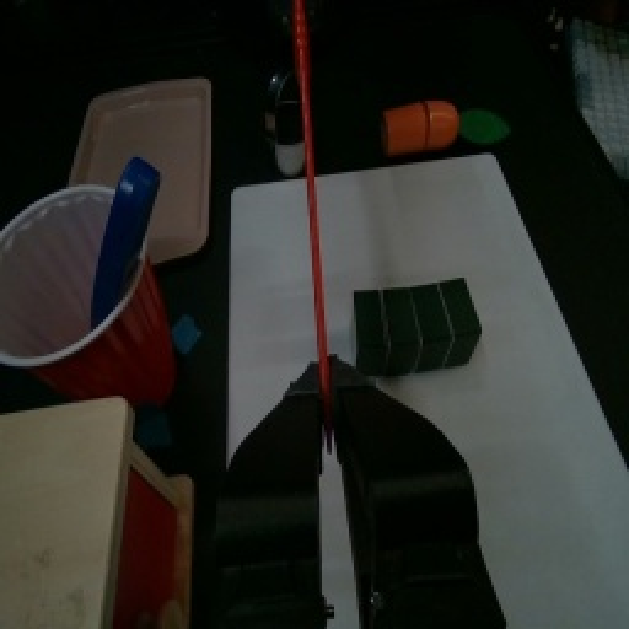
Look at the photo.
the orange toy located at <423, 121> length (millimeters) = 76
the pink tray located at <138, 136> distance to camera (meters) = 0.431
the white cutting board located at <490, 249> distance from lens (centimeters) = 33.7
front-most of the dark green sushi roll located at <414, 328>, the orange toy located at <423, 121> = dark green sushi roll
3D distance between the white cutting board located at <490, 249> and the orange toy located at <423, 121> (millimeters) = 118
